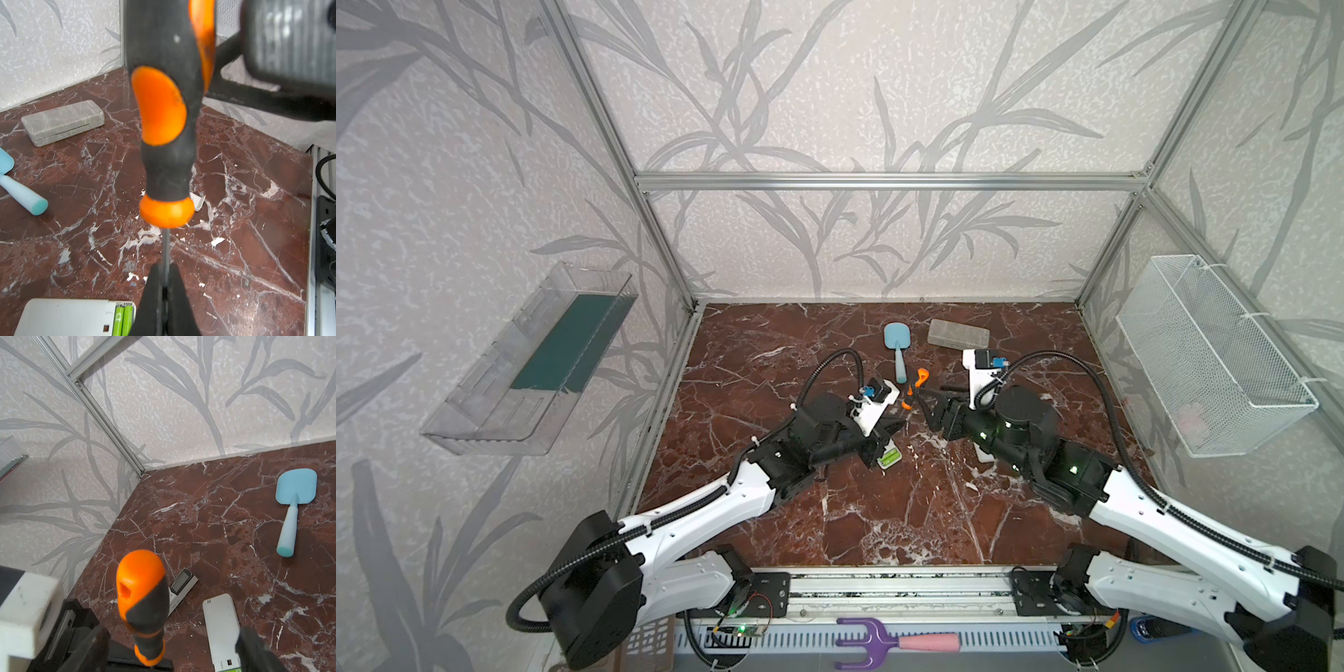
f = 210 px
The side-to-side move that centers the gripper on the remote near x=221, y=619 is 9 centimetres right.
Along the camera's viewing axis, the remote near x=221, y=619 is 35 centimetres out.
